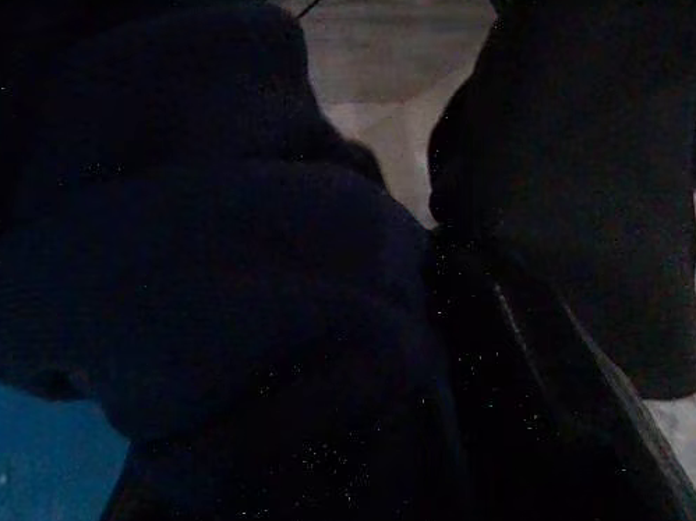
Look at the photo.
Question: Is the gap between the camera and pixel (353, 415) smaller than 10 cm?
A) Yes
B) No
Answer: A

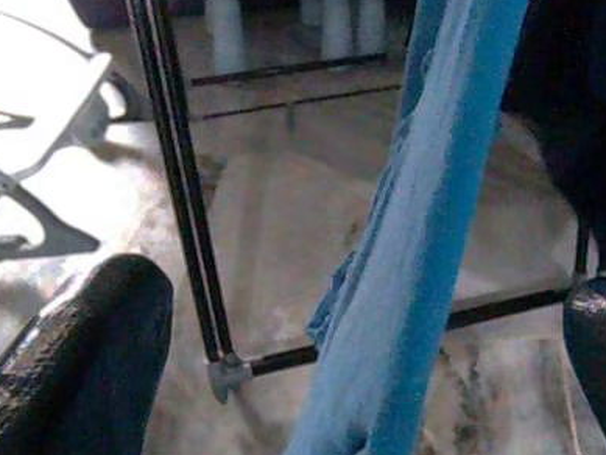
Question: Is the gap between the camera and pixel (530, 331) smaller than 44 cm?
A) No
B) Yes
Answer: A

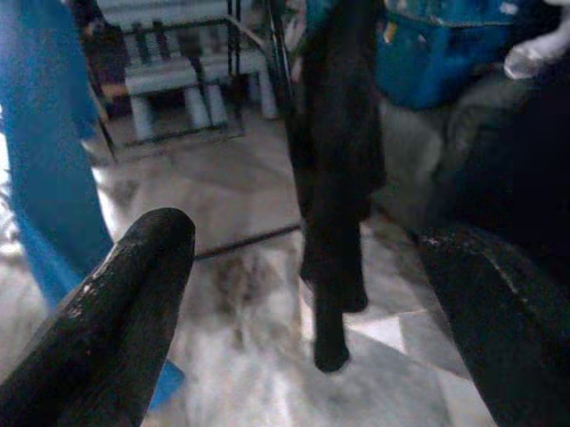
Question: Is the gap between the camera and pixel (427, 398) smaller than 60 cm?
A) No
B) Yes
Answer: A

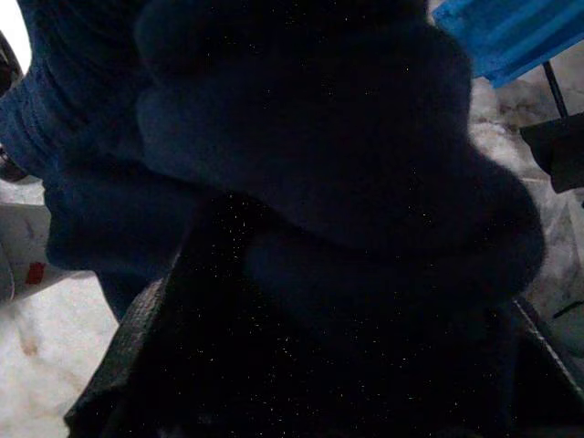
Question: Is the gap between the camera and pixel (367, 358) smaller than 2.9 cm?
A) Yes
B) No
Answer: B

